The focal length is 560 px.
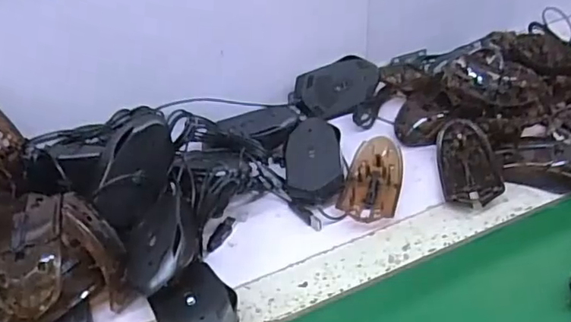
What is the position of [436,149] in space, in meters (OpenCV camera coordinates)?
(0.175, -0.013, 0.643)

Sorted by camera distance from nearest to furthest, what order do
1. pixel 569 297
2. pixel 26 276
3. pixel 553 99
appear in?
1. pixel 26 276
2. pixel 569 297
3. pixel 553 99

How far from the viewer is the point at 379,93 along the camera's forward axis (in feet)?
2.468

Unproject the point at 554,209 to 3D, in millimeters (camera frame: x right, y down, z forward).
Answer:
(281, 51, 581)

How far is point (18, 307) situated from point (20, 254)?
0.043 metres

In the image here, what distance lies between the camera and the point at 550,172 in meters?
0.596

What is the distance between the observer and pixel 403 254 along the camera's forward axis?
0.540 m

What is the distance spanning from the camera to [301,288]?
1.692 feet

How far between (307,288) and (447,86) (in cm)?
31.0

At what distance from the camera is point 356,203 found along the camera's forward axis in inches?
23.35

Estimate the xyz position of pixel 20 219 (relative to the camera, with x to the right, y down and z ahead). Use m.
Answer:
(-0.219, 0.048, 0.460)

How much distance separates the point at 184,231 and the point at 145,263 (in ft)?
0.142

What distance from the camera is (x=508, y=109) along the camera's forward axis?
0.660 metres

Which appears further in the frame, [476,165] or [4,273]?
[476,165]

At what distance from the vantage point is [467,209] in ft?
1.899

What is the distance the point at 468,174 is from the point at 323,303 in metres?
0.231

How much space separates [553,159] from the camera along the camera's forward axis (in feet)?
1.961

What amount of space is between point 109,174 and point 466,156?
384 millimetres

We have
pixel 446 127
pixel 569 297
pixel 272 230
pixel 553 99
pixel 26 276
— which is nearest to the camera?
pixel 26 276

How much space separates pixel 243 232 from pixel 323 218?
0.276 ft

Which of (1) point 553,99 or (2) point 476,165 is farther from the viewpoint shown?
(1) point 553,99

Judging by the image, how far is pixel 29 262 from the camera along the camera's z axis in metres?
0.439

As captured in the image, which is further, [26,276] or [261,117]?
[261,117]
